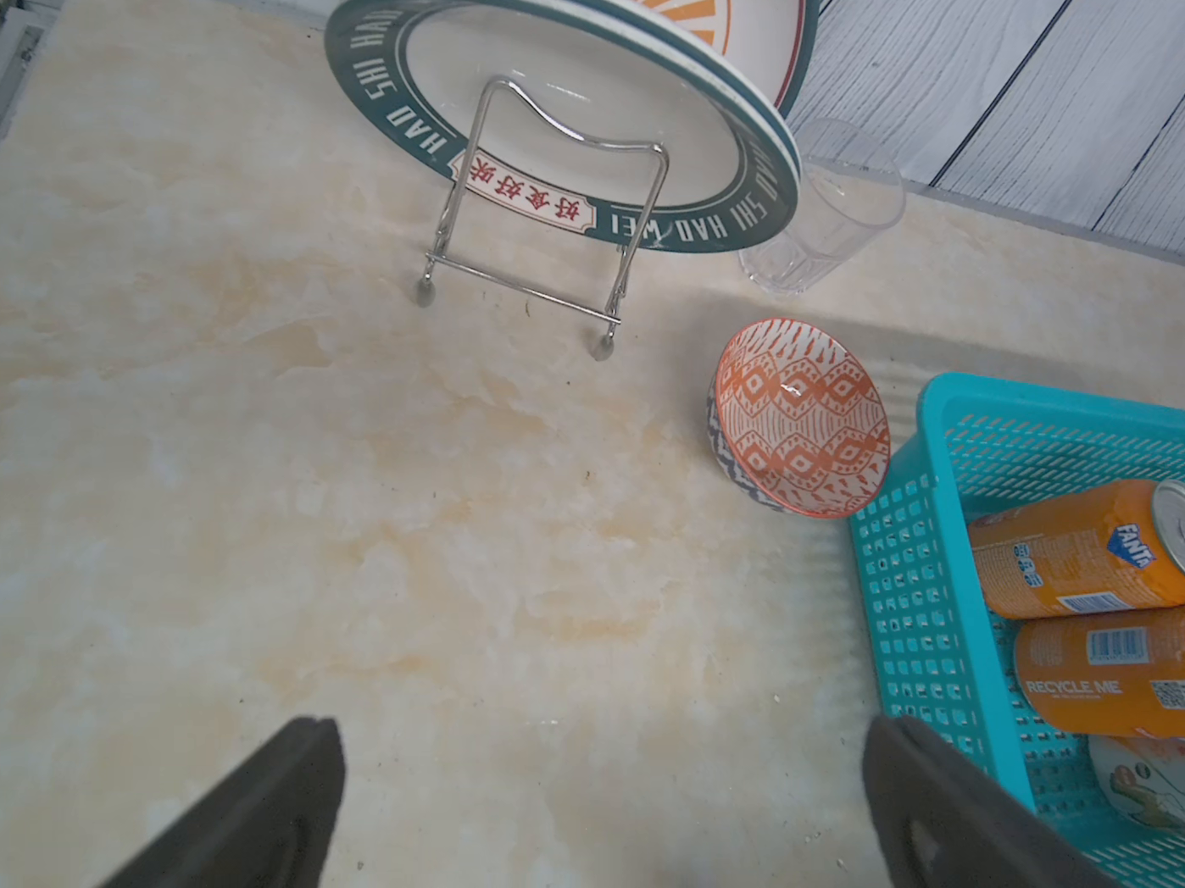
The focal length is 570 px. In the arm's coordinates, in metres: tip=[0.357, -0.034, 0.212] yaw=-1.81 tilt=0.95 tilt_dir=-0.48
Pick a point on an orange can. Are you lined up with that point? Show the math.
Orange can: pixel (1118, 546)
Spot straight below the gripper: (452, 703)
Error right in the image ≈ 0.326 m
Error up in the image ≈ 0.068 m
Image right, in the arm's axes = (cos(yaw), sin(yaw)) = (cos(-1.81), sin(-1.81)) = (-0.237, -0.972)
Image up, in the arm's axes = (-sin(yaw), cos(yaw)) = (0.972, -0.237)
Move = error right × image right + error up × image up = 0.326 × (-0.237, -0.972) + 0.068 × (0.972, -0.237) = (-0.011, -0.333) m
Goal = tip + move = (0.357, -0.034) + (-0.011, -0.333) = (0.346, -0.367) m
Distance to move = √((-0.011)² + (-0.333)²) = 0.333 m
Lined up (within 0.02 m)? 0.333 ≥ 0.02, so no
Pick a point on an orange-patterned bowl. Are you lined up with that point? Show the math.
Orange-patterned bowl: pixel (796, 406)
Spot straight below the gripper: (452, 703)
Error right in the image ≈ 0.202 m
Error up in the image ≈ 0.162 m
Image right, in the arm's axes = (cos(yaw), sin(yaw)) = (cos(-1.81), sin(-1.81)) = (-0.237, -0.972)
Image up, in the arm's axes = (-sin(yaw), cos(yaw)) = (0.972, -0.237)
Move = error right × image right + error up × image up = 0.202 × (-0.237, -0.972) + 0.162 × (0.972, -0.237) = (0.110, -0.235) m
Goal = tip + move = (0.357, -0.034) + (0.110, -0.235) = (0.467, -0.269) m
Distance to move = √(0.110² + (-0.235)²) = 0.259 m
Lined up (within 0.02 m)? 0.259 ≥ 0.02, so no
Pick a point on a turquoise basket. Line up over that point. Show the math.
Turquoise basket: pixel (1010, 445)
Spot straight below the gripper: (452, 703)
Error right in the image ≈ 0.314 m
Error up in the image ≈ 0.131 m
Image right, in the arm's axes = (cos(yaw), sin(yaw)) = (cos(-1.81), sin(-1.81)) = (-0.237, -0.972)
Image up, in the arm's axes = (-sin(yaw), cos(yaw)) = (0.972, -0.237)
Move = error right × image right + error up × image up = 0.314 × (-0.237, -0.972) + 0.131 × (0.972, -0.237) = (0.053, -0.336) m
Goal = tip + move = (0.357, -0.034) + (0.053, -0.336) = (0.410, -0.370) m
Distance to move = √(0.053² + (-0.336)²) = 0.340 m
Lined up before moving (within 0.02 m)? 0.340 ≥ 0.02, so no
